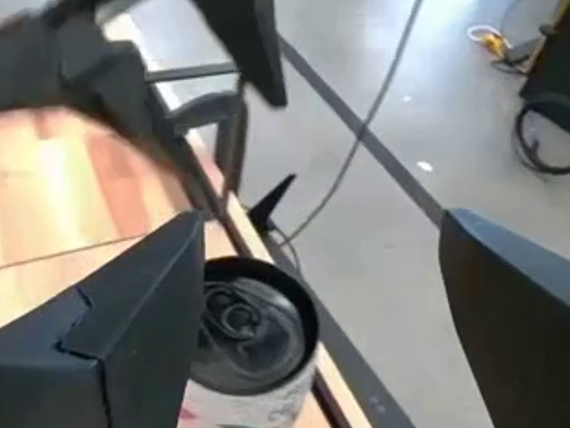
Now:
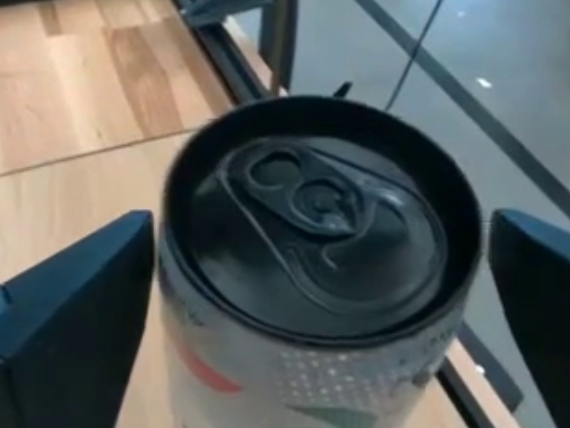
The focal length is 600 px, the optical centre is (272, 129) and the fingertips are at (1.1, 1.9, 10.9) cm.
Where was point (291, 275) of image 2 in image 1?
[223, 357]
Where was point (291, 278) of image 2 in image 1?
[223, 359]
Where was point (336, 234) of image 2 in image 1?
[245, 337]
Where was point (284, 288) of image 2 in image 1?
[222, 366]
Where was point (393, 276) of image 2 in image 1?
[274, 357]
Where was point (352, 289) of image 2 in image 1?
[253, 365]
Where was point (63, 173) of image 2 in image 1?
[58, 269]
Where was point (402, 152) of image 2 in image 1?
[283, 288]
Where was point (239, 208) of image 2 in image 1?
[199, 320]
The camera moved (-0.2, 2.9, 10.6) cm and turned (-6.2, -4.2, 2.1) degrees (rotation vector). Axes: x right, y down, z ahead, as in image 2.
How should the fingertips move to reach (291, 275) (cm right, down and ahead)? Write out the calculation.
Match in image 1: (223, 357)
Lens distortion: small, but the parallax is too slight for a reliable depth
Depth: about 9.2 cm
Right of the camera = (x - centre x) * depth / focal length = (291 - 272) * 9.2 / 600 = 0.3 cm
Down from the camera = (y - centre y) * depth / focal length = (275 - 129) * 9.2 / 600 = 2.2 cm
From the fingertips = (right, down, depth) - fingertips = (0.3, 2.2, 9.2) - (1.1, 1.9, 10.9) = (-0.8, 0.3, -1.7) cm
Is that point where the fingertips would close? yes
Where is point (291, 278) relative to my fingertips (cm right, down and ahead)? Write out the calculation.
Match in image 1: (223, 359)
Lens distortion: small, but the parallax is too slight for a reliable depth
Depth: about 9.1 cm
Right of the camera = (x - centre x) * depth / focal length = (291 - 272) * 9.1 / 600 = 0.3 cm
Down from the camera = (y - centre y) * depth / focal length = (278 - 129) * 9.1 / 600 = 2.3 cm
From the fingertips = (right, down, depth) - fingertips = (0.3, 2.3, 9.1) - (1.1, 1.9, 10.9) = (-0.8, 0.4, -1.8) cm
Is that point where the fingertips would close? yes
